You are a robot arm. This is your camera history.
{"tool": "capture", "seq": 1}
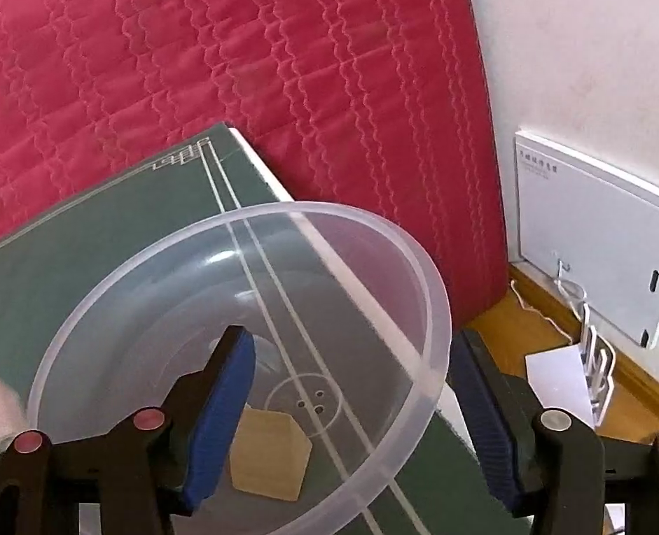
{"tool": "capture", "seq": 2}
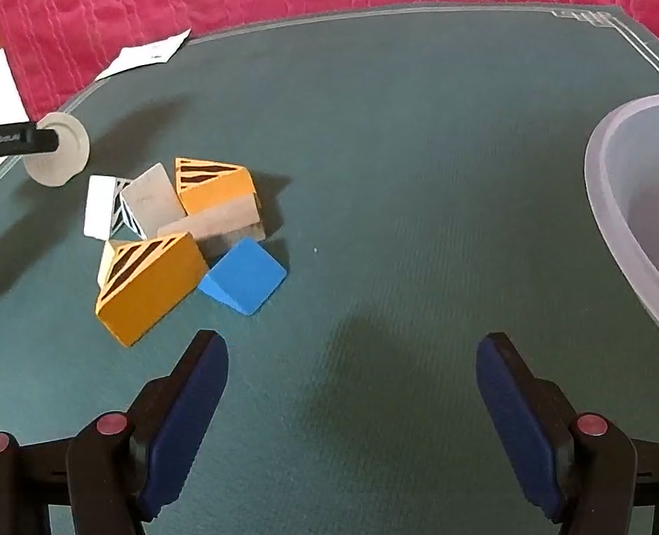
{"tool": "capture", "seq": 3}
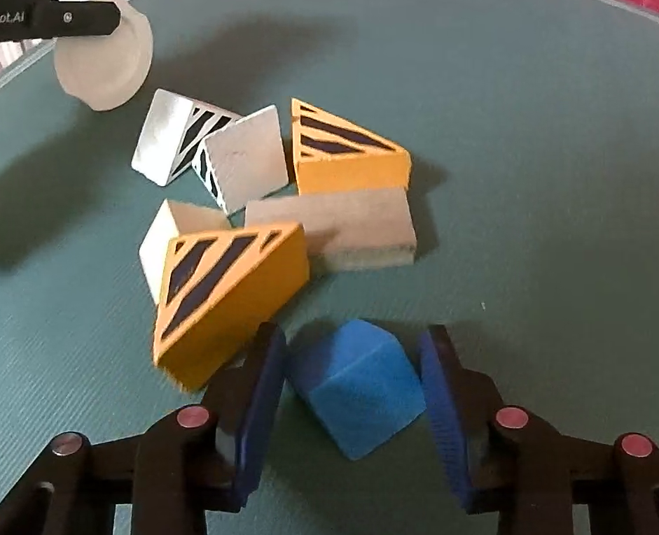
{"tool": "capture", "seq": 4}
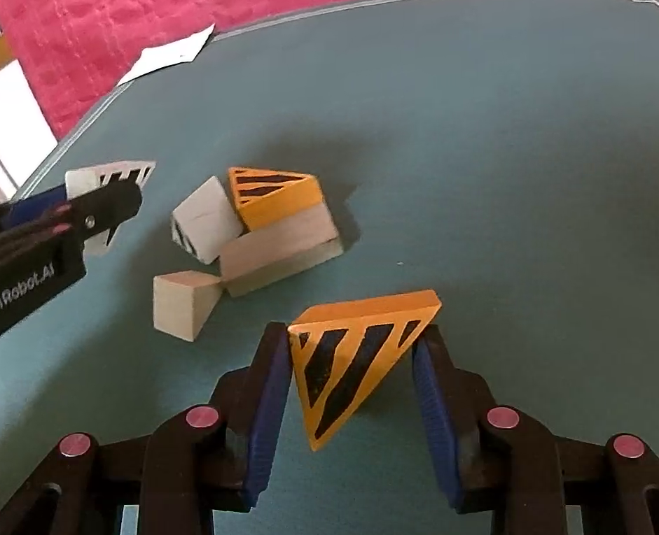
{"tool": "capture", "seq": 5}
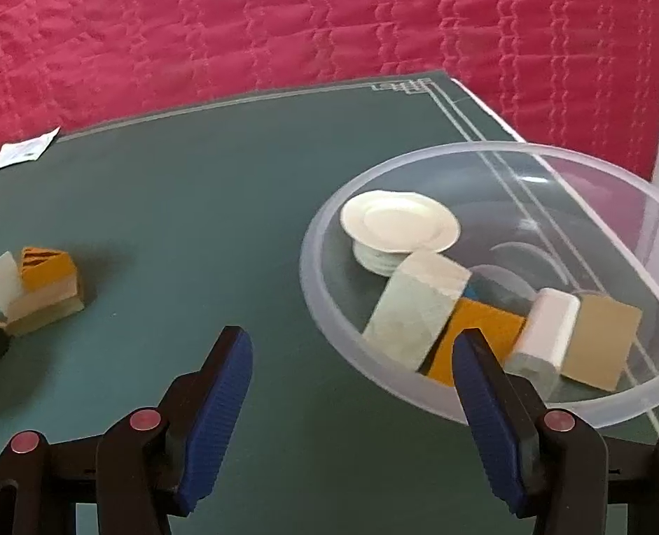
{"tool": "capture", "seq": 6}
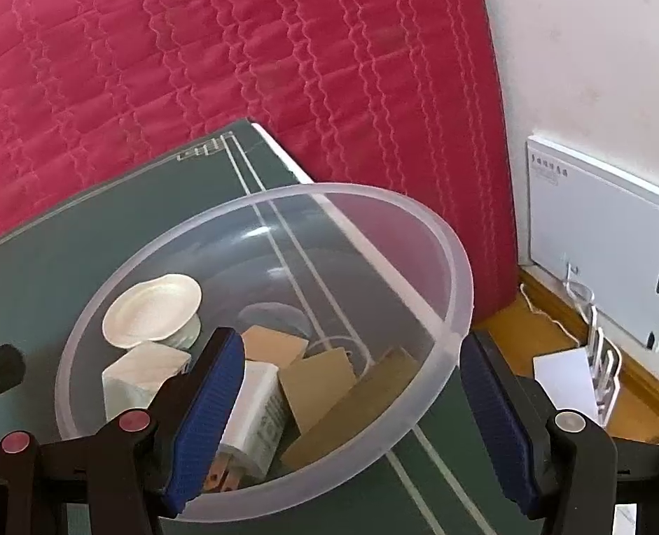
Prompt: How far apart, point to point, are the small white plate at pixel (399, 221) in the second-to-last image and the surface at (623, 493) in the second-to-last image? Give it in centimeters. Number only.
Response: 19.5

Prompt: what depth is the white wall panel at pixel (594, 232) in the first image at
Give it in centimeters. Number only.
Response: 69.1

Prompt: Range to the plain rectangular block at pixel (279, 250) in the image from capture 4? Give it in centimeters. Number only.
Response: 20.2

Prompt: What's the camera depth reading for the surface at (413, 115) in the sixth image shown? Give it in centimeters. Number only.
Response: 73.9

